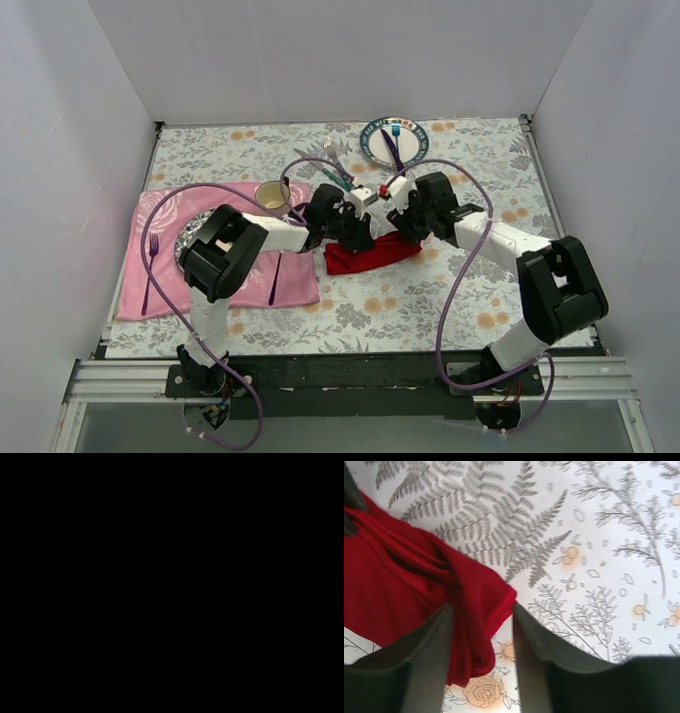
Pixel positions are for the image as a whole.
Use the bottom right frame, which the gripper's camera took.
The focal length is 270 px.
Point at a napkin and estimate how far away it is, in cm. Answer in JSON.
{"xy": [368, 574], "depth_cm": 16.3}
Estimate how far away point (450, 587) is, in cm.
16.8
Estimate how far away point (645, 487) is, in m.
0.197
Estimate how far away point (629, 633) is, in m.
0.220
